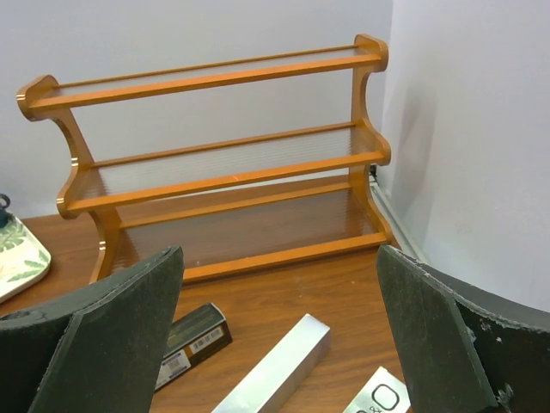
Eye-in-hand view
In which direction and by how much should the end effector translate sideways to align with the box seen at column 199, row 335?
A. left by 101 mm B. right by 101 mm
A. left by 101 mm
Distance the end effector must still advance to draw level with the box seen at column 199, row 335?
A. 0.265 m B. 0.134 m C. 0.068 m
C. 0.068 m
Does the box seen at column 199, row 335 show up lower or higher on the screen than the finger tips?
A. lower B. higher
A. lower
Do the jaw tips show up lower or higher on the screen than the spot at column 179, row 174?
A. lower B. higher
A. lower
